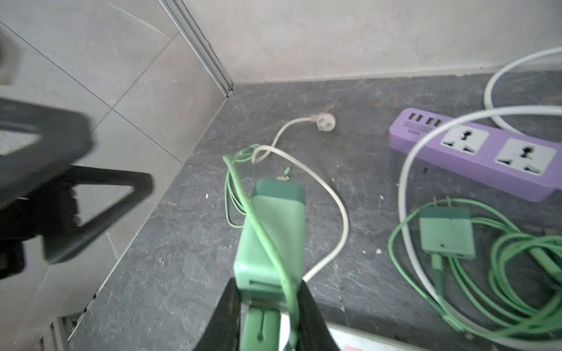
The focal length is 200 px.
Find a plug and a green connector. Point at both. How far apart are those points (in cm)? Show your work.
Plug: at (325, 120), depth ~ 35.6 cm
Green connector: at (445, 225), depth ~ 20.4 cm
Difference across the image ~ 16.5 cm
Depth difference = 35.6 - 20.4 = 15.2 cm
Distance = sqrt(difference across the image**2 + depth difference**2) = sqrt(16.5**2 + 15.2**2) = 22.4 cm
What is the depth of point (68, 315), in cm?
46.8
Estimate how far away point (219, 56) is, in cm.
58.9
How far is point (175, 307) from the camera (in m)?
0.33
